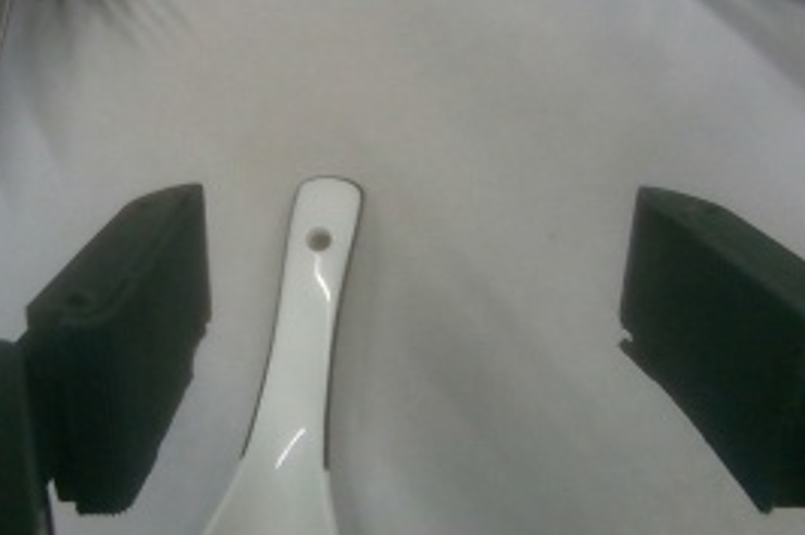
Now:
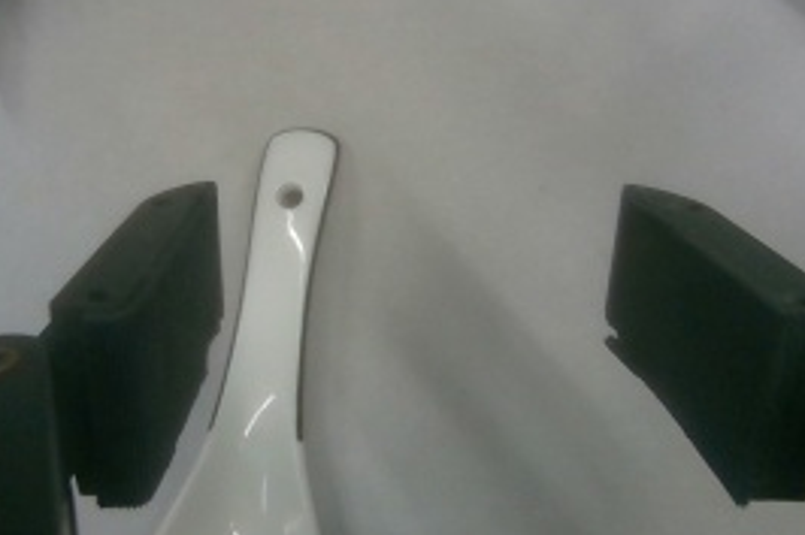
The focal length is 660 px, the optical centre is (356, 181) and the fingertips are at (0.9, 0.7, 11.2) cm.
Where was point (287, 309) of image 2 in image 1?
[316, 347]
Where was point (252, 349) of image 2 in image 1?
[282, 385]
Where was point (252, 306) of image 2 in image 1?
[283, 346]
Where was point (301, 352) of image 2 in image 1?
[328, 386]
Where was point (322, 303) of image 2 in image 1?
[346, 341]
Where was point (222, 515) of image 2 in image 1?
out of view
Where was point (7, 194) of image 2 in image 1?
[53, 232]
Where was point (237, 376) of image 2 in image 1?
[268, 411]
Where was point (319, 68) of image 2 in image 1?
[346, 120]
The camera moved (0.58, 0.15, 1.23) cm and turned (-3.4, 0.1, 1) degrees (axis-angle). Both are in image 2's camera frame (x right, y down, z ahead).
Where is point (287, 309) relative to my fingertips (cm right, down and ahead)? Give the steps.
In image 1: (316, 347)
Lens distortion: small
Without the rotation = (316, 347) rotated by (3.4, -0.1, -1) degrees = (318, 307)
Parallax in x = 318 − 287 = 31 px
Pixels from centre = 318 − 356 = -38 px
Depth = (focal length × move right − pixels from centre × move ahead) ÷ parallax = (660 × 0.58 − (-38) × 1.23) ÷ 31 = (382.8 − (-46.74)) ÷ 31 = 429.54 ÷ 31 = 13.9 cm
Right of the camera = (x − centre x) × depth ÷ focal length = (287 − 356) × 13.9 ÷ 660 = -1.5 cm
Down from the camera = (y − centre y) × depth ÷ focal length = (309 − 181) × 13.9 ÷ 660 = 2.7 cm
From the fingertips = (right, down, depth) − fingertips = (-1.5, 2.7, 13.9) − (0.9, 0.7, 11.2) = (-2.4, 2.0, 2.7) cm
Would the fingertips close on that exact spot? no
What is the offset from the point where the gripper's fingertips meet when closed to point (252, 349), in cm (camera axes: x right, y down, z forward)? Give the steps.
In image 1: (282, 385)
Lens distortion: small
Without the rotation = (282, 385) rotated by (3.4, -0.1, -1) degrees = (285, 344)
Parallax in x = 285 − 252 = 33 px
Pixels from centre = 285 − 356 = -71 px
Depth = (focal length × move right − pixels from centre × move ahead) ÷ parallax = (660 × 0.58 − (-71) × 1.23) ÷ 33 = (382.8 − (-87.33)) ÷ 33 = 470.13 ÷ 33 = 14.2 cm
Right of the camera = (x − centre x) × depth ÷ focal length = (252 − 356) × 14.2 ÷ 660 = -2.2 cm
Down from the camera = (y − centre y) × depth ÷ focal length = (349 − 181) × 14.2 ÷ 660 = 3.6 cm
From the fingertips = (right, down, depth) − fingertips = (-2.2, 3.6, 14.2) − (0.9, 0.7, 11.2) = (-3.1, 2.9, 3.0) cm
Would the fingertips close on that exact spot? no
